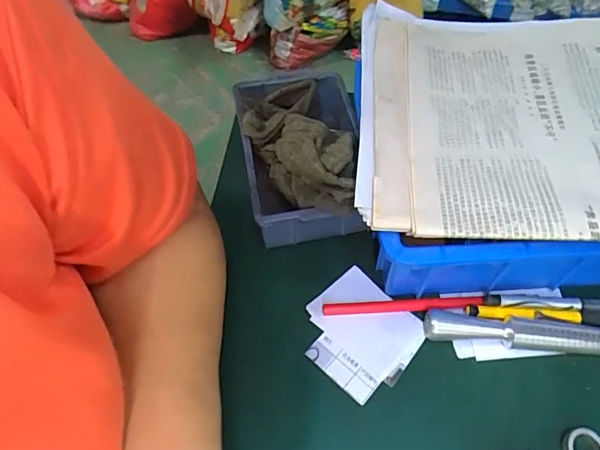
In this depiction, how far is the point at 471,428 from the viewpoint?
11.50 inches

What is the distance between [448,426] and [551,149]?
20.0 centimetres

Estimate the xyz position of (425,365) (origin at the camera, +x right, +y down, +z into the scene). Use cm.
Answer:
(9.2, 10.2, 31.7)

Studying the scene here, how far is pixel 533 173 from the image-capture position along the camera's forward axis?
0.27 m

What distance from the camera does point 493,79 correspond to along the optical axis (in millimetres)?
320

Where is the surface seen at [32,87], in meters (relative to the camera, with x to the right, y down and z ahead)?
(-0.094, -0.049, 0.172)

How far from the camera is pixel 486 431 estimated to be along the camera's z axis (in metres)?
0.29

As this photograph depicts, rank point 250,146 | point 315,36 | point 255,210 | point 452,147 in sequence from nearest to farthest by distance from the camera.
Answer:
1. point 452,147
2. point 255,210
3. point 250,146
4. point 315,36

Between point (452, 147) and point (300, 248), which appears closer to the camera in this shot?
point (452, 147)

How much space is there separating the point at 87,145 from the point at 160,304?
0.367ft

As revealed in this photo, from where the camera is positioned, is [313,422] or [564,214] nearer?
[564,214]

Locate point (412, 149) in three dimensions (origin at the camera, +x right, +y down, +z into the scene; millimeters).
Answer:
(75, -51, 289)

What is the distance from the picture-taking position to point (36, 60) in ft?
0.57

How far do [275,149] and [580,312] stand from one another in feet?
0.87

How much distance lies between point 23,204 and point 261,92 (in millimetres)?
257

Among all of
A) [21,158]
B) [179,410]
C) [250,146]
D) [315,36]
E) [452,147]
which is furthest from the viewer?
[315,36]

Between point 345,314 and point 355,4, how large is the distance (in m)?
1.51

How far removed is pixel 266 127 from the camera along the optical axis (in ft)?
1.21

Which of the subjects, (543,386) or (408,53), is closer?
(543,386)

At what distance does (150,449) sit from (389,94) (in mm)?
267

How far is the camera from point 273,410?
0.31 meters

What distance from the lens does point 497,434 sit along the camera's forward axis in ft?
0.95

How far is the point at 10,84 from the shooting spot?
0.16 m
